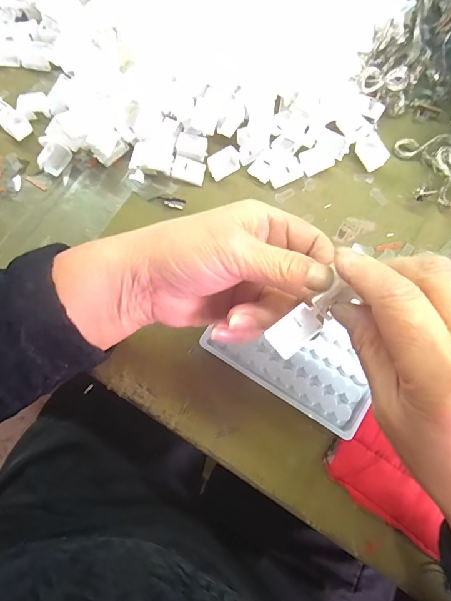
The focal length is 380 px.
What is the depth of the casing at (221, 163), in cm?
33.2
